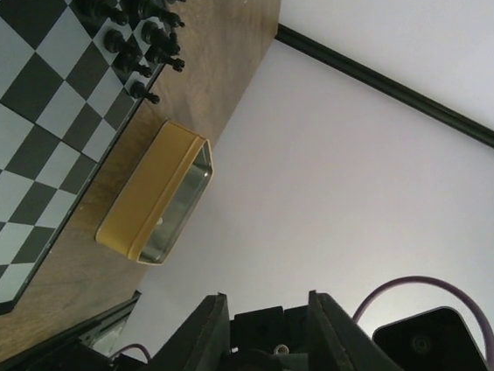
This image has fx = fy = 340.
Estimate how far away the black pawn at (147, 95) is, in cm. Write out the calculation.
True size ≈ 2.6 cm
Edges: (131, 87), (159, 101)
Apparent size = sqrt((159 - 131)^2 + (101 - 87)^2) = 31 px
Depth = focal length * true size / apparent size = 340 * 2.6 / 31 = 28.5 cm
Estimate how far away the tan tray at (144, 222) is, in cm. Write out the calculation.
True size ≈ 17.3 cm
Edges: (126, 255), (194, 133)
Apparent size = sqrt((194 - 126)^2 + (255 - 133)^2) = 140 px
Depth = focal length * true size / apparent size = 340 * 17.3 / 140 = 42.0 cm
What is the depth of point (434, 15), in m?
0.630
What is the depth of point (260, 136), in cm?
85.2
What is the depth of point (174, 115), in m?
0.467
